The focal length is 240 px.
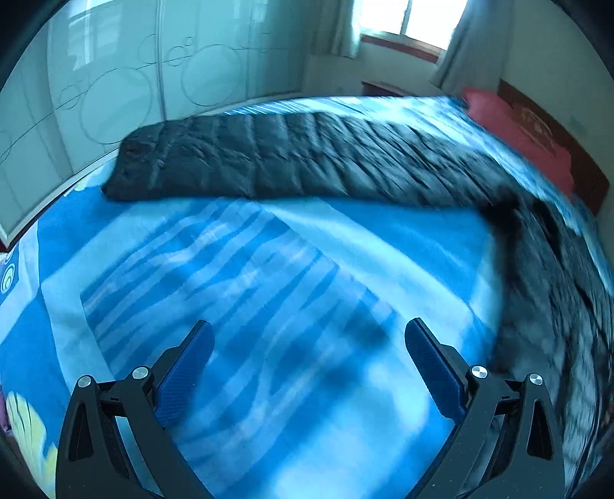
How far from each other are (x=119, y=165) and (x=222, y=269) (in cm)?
18.5

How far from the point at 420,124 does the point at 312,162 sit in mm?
373

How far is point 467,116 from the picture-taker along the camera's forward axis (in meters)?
0.872

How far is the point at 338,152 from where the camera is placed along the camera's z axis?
211 mm

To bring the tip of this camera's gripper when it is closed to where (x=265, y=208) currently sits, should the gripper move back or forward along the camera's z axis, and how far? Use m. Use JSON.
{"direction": "forward", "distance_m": 0.034}

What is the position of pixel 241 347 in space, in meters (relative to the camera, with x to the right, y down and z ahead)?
(-0.033, 0.044, 0.105)

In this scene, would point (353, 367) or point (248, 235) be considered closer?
point (353, 367)

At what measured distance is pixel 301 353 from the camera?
0.108 m

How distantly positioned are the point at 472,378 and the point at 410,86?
6.444 ft

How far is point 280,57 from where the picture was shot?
4.779 ft

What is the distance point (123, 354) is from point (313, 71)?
7.962 feet

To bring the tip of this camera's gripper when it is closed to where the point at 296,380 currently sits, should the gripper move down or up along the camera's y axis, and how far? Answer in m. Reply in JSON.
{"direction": "down", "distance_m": 0.023}

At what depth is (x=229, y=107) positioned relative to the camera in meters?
1.513

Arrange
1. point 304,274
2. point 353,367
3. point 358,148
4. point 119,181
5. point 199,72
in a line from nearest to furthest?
point 353,367 < point 304,274 < point 119,181 < point 358,148 < point 199,72

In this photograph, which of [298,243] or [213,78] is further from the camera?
[213,78]

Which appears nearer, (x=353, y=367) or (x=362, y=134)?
(x=353, y=367)

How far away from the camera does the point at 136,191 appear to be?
15.8 cm

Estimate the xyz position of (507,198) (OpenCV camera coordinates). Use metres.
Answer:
(0.185, -0.054, 0.156)

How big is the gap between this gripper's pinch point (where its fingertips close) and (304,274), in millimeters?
25

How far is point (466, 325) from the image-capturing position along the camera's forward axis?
0.124 m

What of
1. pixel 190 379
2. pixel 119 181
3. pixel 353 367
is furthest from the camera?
pixel 119 181

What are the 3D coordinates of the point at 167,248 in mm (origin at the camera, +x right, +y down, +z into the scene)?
(-92, -5, 134)

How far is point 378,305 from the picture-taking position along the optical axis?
128mm

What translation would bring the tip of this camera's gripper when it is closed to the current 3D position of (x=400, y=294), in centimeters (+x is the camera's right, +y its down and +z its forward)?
(5.6, -1.2, 0.5)

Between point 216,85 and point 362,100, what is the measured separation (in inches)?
57.37

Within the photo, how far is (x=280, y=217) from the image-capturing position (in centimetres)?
16.2

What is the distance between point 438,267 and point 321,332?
0.325ft
